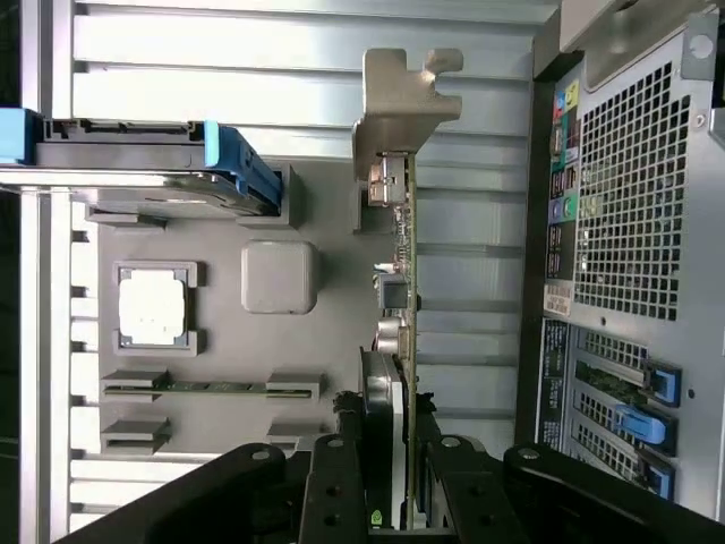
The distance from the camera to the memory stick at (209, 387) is 30.3 cm.
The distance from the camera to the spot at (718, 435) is 15.7 cm.
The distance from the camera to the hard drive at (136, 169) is 16.3 cm.
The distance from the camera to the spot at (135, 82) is 31.4 cm.
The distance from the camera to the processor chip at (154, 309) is 29.8 cm.
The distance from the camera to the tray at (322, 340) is 31.6 cm.
